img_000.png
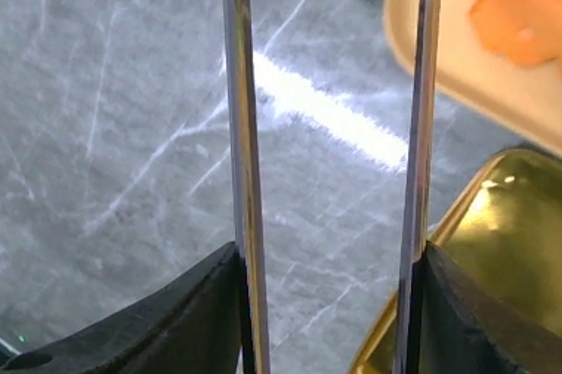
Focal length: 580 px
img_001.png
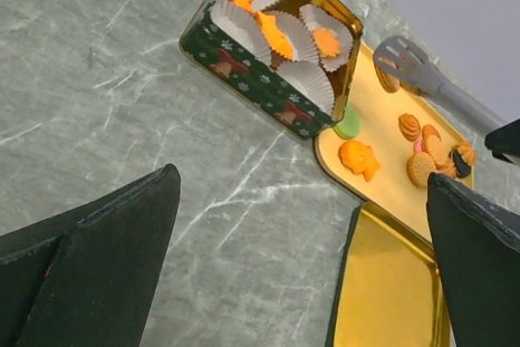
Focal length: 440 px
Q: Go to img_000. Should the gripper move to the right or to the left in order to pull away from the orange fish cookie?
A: left
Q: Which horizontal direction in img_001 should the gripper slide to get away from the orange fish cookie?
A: left
